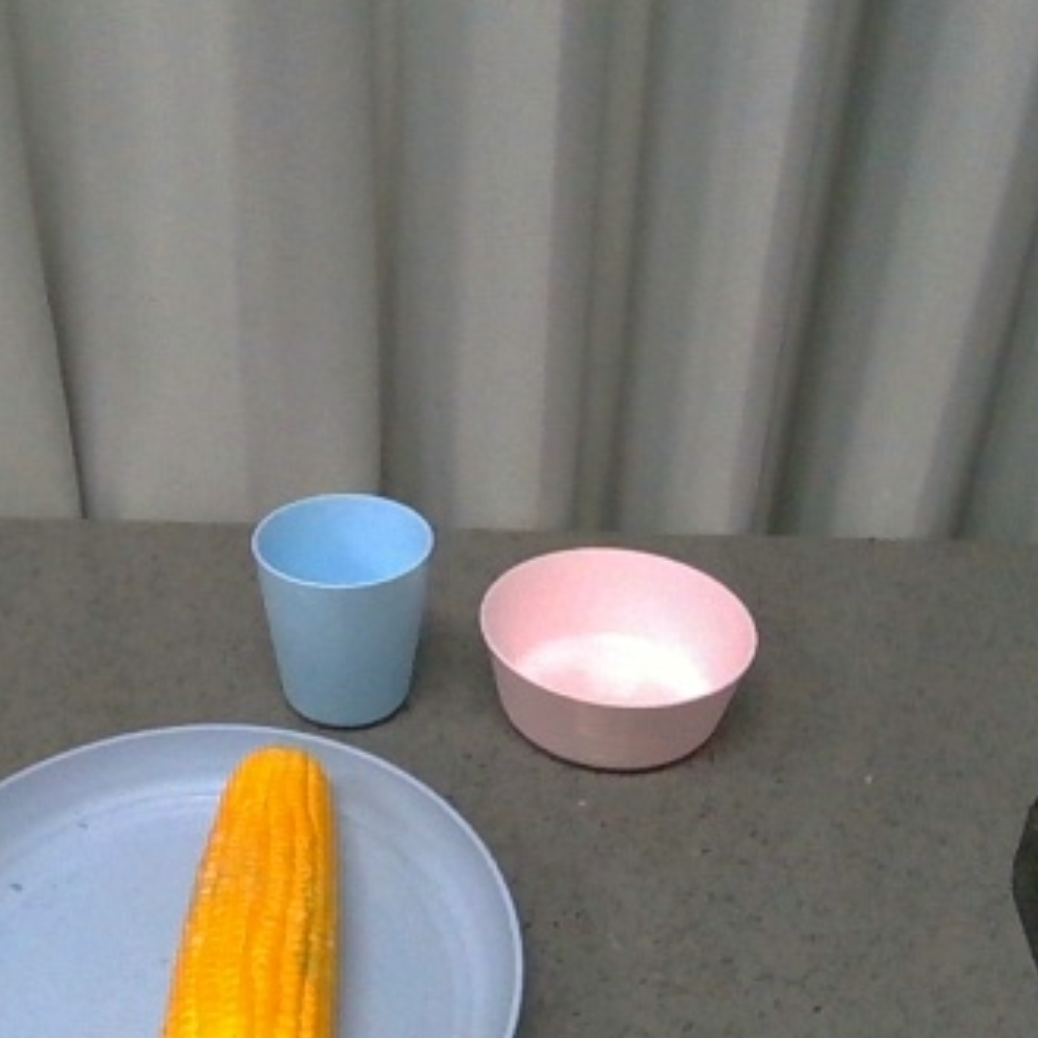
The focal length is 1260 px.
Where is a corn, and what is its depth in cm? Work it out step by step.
Position in the image: (253, 945)
Edges: (179, 946), (339, 960)
Apparent size = sqrt((339 - 179)**2 + (960 - 946)**2) = 161 px
True size ~ 5.1 cm
Depth = focal length * true size / apparent size = 1260 * 5.1 / 161 = 39.9 cm
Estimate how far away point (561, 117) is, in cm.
60.1
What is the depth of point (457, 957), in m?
0.430
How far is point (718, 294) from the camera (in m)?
0.653
